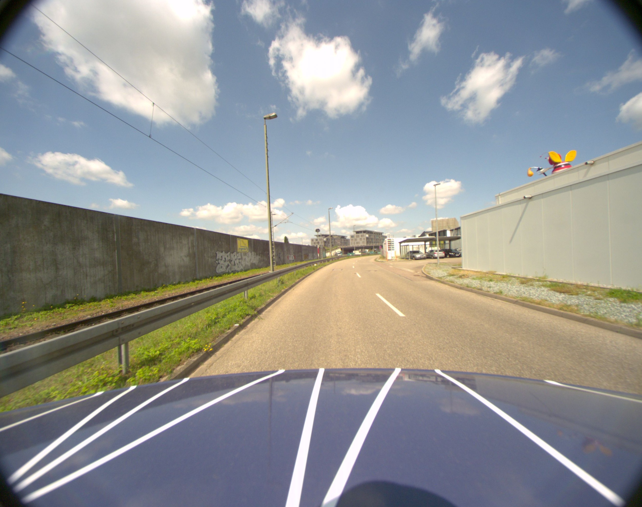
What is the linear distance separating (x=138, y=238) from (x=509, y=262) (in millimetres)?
18531

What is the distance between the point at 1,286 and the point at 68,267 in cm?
190

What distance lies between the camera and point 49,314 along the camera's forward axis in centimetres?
833

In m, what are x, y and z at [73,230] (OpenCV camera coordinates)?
(-10.28, -1.04, 9.32)

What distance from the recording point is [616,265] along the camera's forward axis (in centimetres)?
612

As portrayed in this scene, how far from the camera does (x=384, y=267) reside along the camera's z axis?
2380 cm

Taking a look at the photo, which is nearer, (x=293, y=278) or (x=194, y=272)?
(x=293, y=278)

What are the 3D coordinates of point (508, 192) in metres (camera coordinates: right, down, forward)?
(10.46, -3.53, 12.64)

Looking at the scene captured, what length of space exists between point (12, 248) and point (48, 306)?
2299 mm

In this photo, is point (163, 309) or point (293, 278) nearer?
point (163, 309)

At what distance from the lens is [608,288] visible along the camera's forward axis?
6.33m

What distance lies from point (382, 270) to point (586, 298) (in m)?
13.8

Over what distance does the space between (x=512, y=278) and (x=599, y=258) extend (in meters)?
3.39

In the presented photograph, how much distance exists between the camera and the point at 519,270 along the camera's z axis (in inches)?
373

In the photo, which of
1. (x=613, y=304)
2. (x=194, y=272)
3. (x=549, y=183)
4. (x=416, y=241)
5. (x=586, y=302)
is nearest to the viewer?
(x=613, y=304)

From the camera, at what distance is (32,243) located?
317 inches

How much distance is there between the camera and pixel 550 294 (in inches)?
274

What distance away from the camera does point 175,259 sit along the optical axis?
1497 centimetres

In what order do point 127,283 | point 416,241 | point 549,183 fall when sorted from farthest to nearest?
point 416,241
point 127,283
point 549,183

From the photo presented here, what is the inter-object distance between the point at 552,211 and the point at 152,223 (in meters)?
18.8

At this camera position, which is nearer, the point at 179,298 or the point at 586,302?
the point at 586,302

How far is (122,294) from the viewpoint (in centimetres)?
1119

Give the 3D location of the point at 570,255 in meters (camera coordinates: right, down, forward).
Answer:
(8.10, 0.00, 7.36)
